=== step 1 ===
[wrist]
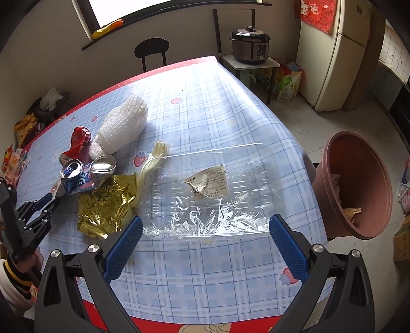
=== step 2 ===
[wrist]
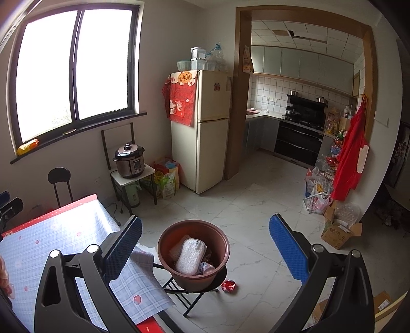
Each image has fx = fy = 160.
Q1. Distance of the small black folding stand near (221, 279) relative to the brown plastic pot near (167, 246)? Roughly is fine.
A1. About 32 centimetres apart.

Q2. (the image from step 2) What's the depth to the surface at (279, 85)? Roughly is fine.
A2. The depth is 282 centimetres.

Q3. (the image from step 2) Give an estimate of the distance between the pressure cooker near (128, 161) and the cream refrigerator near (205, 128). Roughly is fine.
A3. ~79 centimetres

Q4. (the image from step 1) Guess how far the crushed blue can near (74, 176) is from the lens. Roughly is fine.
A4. 21 centimetres.

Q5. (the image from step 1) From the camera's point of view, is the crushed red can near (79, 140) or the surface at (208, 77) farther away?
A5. The surface at (208, 77).

